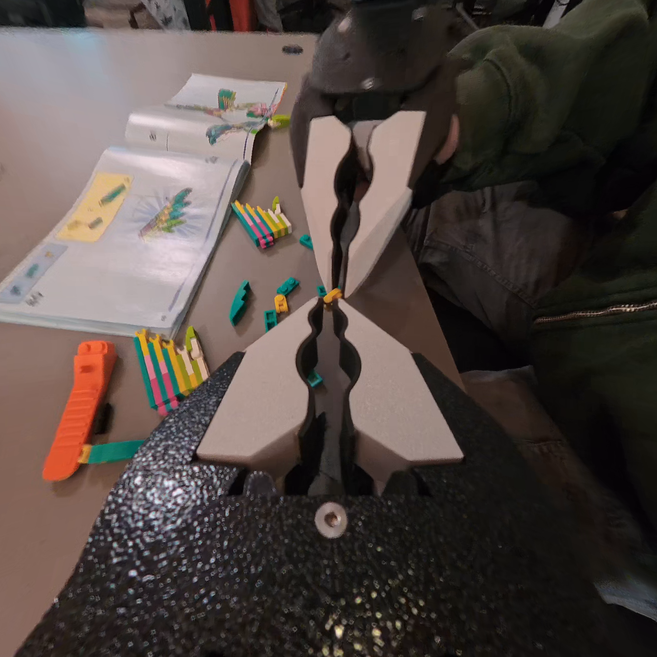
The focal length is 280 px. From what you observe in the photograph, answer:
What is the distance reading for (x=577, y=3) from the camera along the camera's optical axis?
140.0cm

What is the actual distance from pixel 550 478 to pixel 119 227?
0.388m

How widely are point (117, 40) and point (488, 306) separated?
69.9 centimetres

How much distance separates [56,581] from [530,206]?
523 millimetres

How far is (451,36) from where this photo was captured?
0.148 metres

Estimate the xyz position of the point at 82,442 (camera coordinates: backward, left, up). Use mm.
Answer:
(-140, 125, -58)

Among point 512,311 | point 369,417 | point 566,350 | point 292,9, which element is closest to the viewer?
point 369,417

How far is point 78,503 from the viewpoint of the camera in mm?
132

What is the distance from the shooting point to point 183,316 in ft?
0.608

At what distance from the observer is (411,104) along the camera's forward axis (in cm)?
14.4

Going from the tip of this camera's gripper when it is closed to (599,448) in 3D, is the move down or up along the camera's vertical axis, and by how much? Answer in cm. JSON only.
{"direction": "down", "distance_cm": 10.1}

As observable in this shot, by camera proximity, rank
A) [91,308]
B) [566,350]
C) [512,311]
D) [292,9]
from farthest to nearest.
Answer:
[292,9], [512,311], [566,350], [91,308]

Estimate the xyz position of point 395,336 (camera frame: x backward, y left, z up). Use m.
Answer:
(-0.185, -0.045, -0.005)

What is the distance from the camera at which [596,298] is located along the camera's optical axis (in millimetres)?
222

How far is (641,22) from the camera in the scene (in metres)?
0.172

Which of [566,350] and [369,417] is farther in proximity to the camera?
[566,350]

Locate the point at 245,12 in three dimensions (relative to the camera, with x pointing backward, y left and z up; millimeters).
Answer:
(-2120, 636, 2430)

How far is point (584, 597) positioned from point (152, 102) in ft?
1.624

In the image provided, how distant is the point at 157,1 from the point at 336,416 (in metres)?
2.947

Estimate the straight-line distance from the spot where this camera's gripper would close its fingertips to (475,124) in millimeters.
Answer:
171

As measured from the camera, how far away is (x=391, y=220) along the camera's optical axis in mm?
144

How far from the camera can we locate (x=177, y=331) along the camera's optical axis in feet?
0.590

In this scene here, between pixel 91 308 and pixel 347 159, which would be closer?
pixel 347 159

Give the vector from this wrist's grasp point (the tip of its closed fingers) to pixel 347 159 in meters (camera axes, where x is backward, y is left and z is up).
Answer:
(-0.001, -0.010, 0.079)

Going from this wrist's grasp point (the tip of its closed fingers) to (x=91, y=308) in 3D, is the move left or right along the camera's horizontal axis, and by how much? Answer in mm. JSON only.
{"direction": "left", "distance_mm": 158}

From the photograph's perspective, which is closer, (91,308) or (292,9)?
(91,308)

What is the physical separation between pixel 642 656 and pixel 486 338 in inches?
13.28
